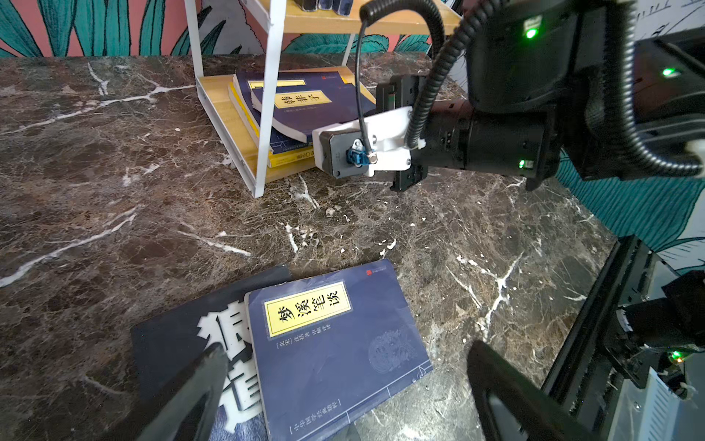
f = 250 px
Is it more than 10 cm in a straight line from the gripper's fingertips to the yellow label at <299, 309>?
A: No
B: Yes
B: Yes
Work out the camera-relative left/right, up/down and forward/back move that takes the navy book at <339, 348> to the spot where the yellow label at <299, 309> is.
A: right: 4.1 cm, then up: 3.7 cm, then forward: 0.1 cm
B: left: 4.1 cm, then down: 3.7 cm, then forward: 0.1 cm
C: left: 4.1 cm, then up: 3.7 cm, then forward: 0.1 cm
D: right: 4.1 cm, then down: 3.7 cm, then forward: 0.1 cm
C: left: 4.1 cm, then up: 3.7 cm, then forward: 0.1 cm
